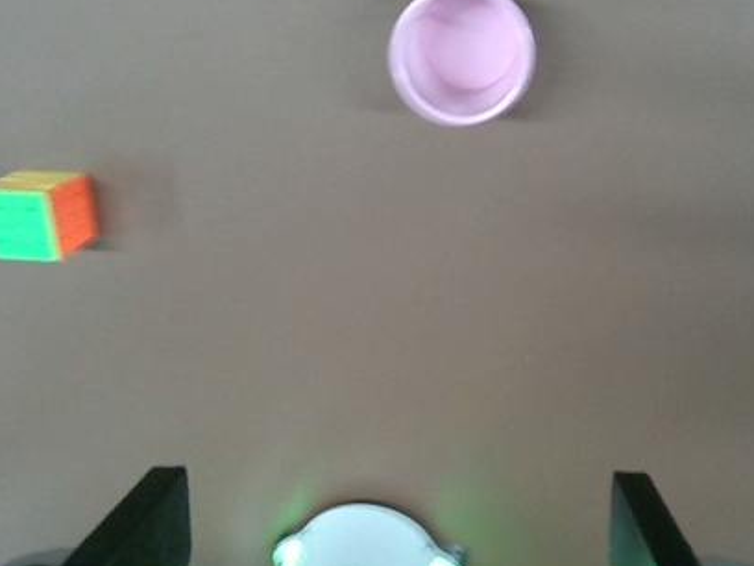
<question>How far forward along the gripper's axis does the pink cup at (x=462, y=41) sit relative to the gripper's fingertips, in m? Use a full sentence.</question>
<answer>Along the tool axis, the pink cup at (x=462, y=41) sits beyond the tool tip by 0.392 metres.</answer>
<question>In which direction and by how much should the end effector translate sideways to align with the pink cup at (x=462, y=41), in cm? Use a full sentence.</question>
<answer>Measured left/right from the fingertips, the pink cup at (x=462, y=41) sits 2.3 centimetres right.</answer>
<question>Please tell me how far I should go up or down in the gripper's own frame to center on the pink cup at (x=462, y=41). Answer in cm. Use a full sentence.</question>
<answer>For the arm to point straight at the pink cup at (x=462, y=41), its up/down shift in the gripper's own frame is 18.1 centimetres up.</answer>
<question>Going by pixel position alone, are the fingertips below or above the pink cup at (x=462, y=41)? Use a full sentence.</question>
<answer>The fingertips appear below the pink cup at (x=462, y=41) in the shot.</answer>
